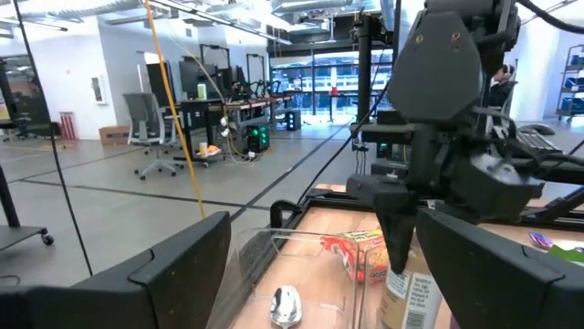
Seen from the camera, pixel (377, 120) lies at a depth of 1.14 m.
The camera is separated from pixel (343, 85) by 5.67 m.
The z-distance from the camera to pixel (457, 245) is 0.08 m.
Pixel (457, 245) lies at a distance from pixel (297, 150) of about 4.95 m.
Measured point to point, pixel (187, 156) and pixel (328, 58) are 4.94 m apart.
In this image, the depth of pixel (112, 97) is roughly 5.63 m.
Along the camera's viewing axis, pixel (328, 58) is 5.57 m out.
Looking at pixel (297, 150) and pixel (187, 156), the camera sits closer to pixel (187, 156).
